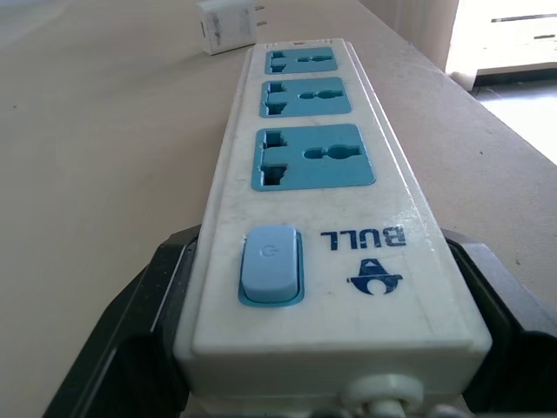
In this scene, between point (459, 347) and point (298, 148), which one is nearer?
point (459, 347)

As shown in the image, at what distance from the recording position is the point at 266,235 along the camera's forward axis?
0.07m

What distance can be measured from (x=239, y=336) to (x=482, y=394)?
1.83 inches

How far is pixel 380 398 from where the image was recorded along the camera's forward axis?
0.06m

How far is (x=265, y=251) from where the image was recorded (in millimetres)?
66

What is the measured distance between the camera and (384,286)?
2.49 inches

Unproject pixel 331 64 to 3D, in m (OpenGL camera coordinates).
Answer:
(0.023, 0.064, -0.149)

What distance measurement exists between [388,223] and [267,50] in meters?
0.13

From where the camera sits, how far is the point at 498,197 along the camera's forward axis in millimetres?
130

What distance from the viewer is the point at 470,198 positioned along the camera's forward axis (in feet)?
0.43

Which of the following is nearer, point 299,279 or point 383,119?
point 299,279

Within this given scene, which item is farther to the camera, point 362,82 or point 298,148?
point 362,82

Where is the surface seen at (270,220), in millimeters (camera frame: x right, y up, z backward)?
(-2, -2, -76)

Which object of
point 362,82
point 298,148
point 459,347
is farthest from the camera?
point 362,82

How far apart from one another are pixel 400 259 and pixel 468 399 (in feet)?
0.10

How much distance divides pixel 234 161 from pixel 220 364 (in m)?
0.06

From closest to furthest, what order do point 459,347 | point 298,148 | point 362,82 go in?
1. point 459,347
2. point 298,148
3. point 362,82

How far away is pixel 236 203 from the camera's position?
0.08m

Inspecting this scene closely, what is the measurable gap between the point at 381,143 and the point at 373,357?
62 mm

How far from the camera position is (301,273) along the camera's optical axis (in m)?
0.07

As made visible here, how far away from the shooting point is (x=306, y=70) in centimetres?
14.5

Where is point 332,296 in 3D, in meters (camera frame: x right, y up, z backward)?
(0.010, -0.016, -0.063)
